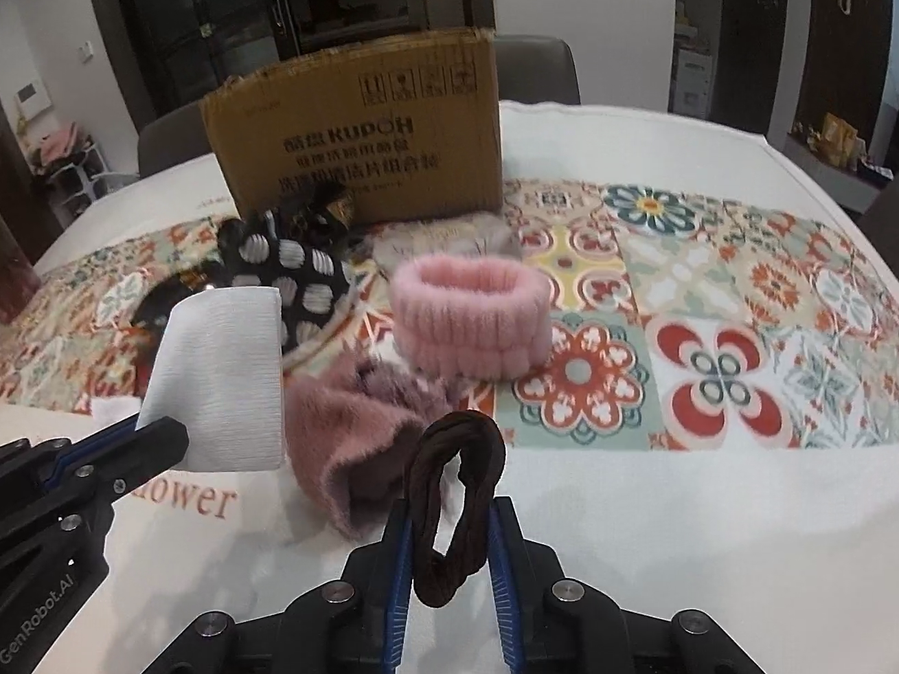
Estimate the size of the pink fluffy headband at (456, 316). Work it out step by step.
True size ≈ 8.1 cm
Endpoints: (393, 313), (550, 321)
Apparent size = √((550 − 393)² + (321 − 313)²) = 157 px
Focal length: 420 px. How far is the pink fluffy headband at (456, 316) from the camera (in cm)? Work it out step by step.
Distance = focal length × true size / apparent size = 420 × 8.1 / 157 = 21.7 cm
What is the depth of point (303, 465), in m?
0.18
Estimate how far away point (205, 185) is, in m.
0.51
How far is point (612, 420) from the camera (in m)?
0.21
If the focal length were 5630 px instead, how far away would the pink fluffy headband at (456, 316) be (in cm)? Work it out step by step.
Distance = focal length × true size / apparent size = 5630 × 8.1 / 157 = 290.5 cm
